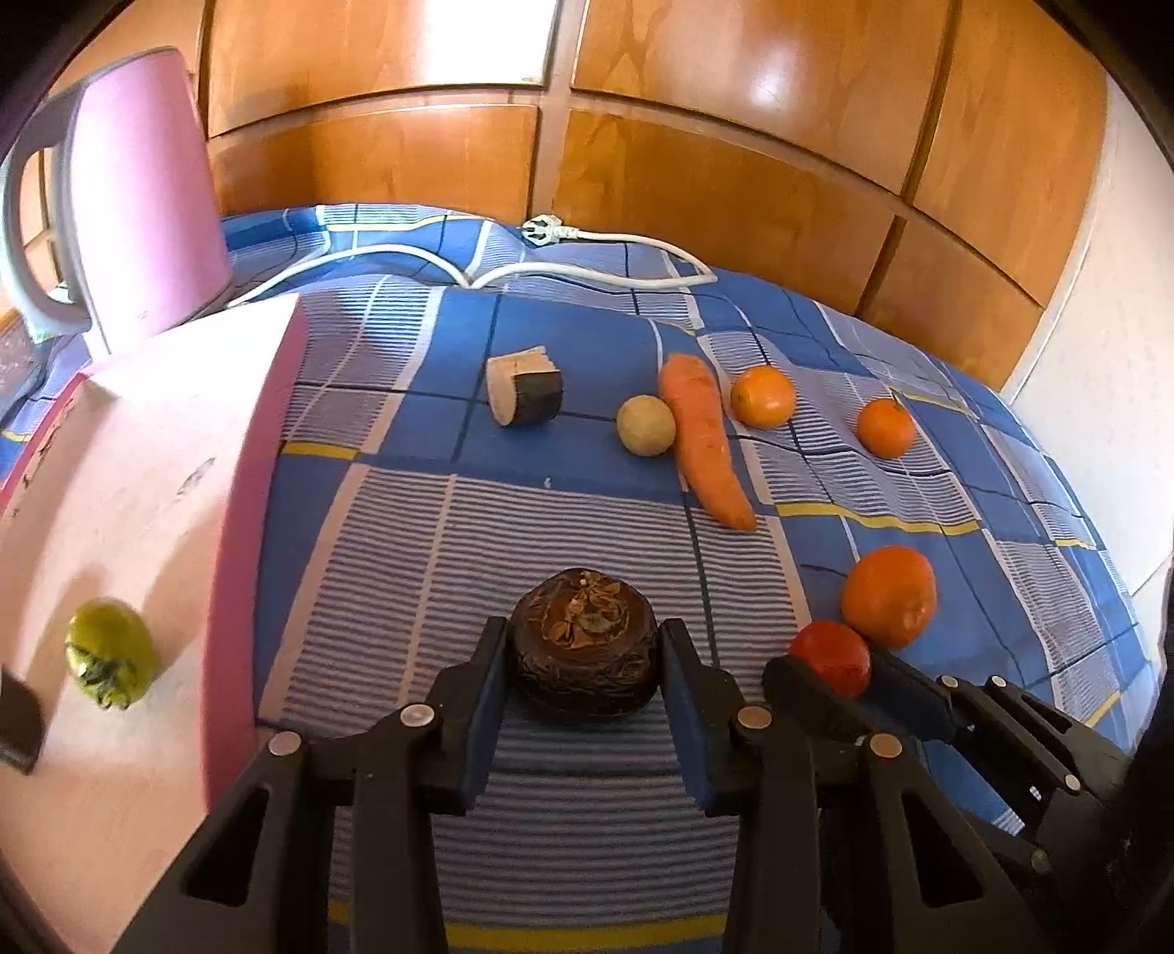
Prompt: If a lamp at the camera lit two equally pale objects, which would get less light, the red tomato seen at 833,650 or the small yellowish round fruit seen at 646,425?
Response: the small yellowish round fruit

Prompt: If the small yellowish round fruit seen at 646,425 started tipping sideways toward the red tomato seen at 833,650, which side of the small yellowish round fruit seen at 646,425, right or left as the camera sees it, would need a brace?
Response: right

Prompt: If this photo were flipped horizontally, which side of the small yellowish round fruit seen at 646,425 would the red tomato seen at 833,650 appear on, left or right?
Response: left

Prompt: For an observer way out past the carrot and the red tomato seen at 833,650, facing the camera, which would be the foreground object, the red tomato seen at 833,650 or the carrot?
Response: the carrot

